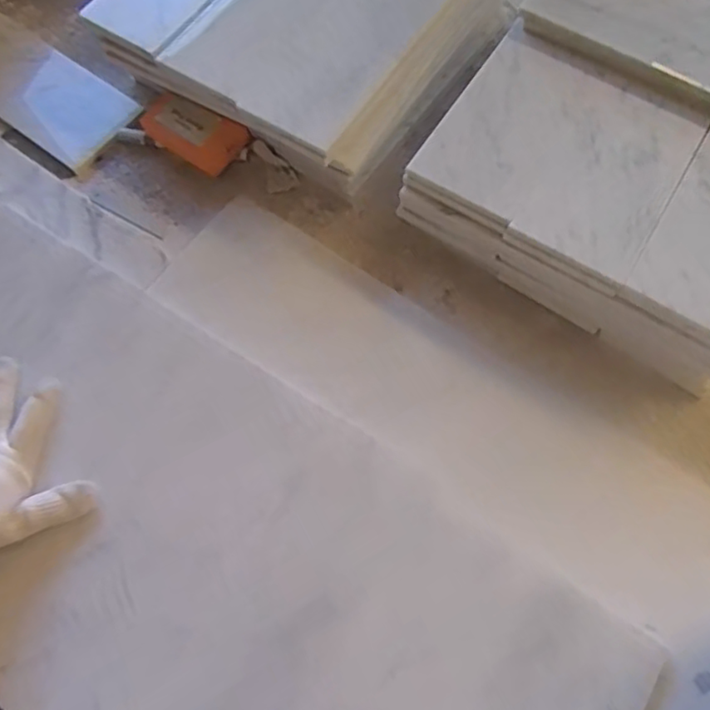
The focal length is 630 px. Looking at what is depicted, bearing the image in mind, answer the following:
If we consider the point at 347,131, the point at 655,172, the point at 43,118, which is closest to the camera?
the point at 655,172

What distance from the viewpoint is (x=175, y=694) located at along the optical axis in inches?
19.32

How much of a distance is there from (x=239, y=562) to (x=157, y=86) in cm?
45.3

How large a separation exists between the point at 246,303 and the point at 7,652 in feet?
1.055

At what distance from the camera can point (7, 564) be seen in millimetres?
529

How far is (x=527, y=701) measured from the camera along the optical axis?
1.493 ft

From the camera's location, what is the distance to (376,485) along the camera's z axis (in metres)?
0.519

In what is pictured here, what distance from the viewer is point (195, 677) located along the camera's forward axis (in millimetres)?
492

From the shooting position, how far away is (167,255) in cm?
61.6

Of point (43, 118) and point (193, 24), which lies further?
point (43, 118)

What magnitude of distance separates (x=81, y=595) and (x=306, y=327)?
0.897 ft

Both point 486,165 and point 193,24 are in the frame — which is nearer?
point 486,165

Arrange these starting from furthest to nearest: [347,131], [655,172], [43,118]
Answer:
[43,118]
[347,131]
[655,172]

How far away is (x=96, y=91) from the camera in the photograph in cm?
74.4

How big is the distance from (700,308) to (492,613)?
0.907 ft

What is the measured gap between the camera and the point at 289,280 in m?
0.592

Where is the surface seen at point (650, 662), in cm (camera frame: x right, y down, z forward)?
(21.2, 21.7, 45.4)

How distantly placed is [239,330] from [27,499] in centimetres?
21.0

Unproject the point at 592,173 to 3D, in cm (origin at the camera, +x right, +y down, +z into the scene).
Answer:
(19.9, -15.3, 49.9)

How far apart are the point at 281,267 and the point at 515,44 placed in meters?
0.300

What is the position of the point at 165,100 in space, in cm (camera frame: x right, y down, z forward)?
(-19.0, -25.7, 62.3)

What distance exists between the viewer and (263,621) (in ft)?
1.637
